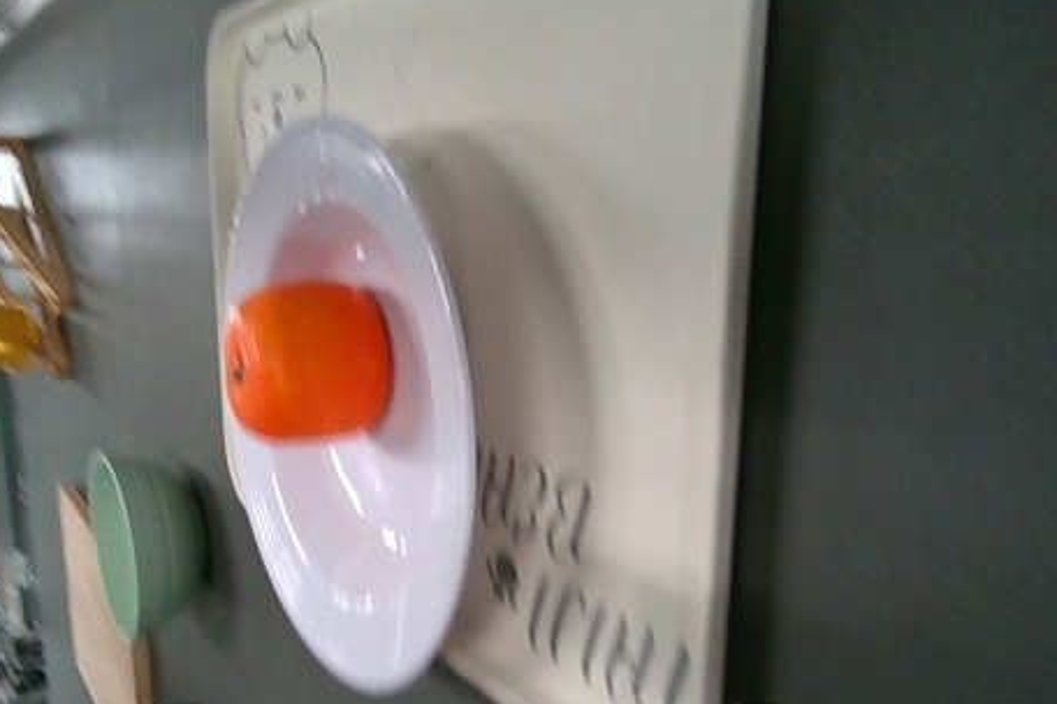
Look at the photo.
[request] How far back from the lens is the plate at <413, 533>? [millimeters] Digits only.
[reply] 366
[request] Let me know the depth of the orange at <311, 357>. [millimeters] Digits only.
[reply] 342
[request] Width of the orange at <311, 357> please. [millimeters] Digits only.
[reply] 64
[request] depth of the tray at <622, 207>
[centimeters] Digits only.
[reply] 25.1
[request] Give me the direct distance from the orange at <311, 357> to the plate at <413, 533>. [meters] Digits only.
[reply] 0.082
